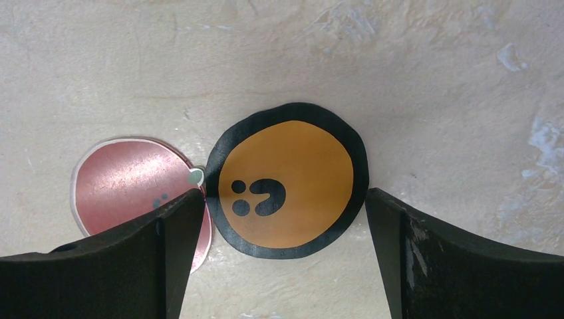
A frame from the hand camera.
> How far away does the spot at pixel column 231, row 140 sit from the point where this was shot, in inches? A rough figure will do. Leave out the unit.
6
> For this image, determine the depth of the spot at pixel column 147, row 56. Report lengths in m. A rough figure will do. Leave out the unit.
0.14
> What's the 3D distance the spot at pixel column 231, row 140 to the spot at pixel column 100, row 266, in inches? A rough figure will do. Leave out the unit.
4
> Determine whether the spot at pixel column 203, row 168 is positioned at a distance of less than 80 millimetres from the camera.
No
